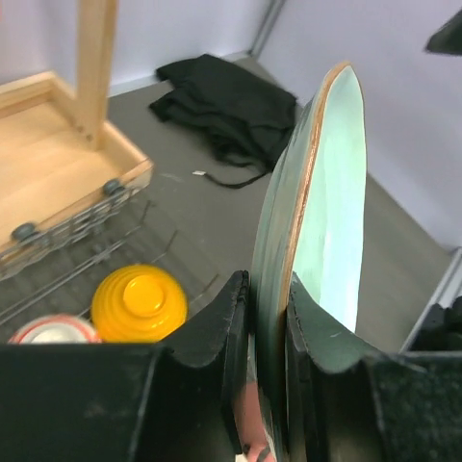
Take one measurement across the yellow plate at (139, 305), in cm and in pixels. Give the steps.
Real size ≈ 12.0 cm
Edges: (92, 303), (186, 303)
Size in pixels = 186 - 92 = 94 px
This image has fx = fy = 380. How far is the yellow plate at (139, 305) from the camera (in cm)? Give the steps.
Depth = focal length * real size / size in pixels = 380 * 12.0 / 94 = 48.5 cm
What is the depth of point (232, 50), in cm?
93.6
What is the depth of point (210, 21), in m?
0.799
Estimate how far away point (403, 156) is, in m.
0.888
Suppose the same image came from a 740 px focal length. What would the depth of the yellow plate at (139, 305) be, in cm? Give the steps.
Depth = focal length * real size / size in pixels = 740 * 12.0 / 94 = 94.5 cm
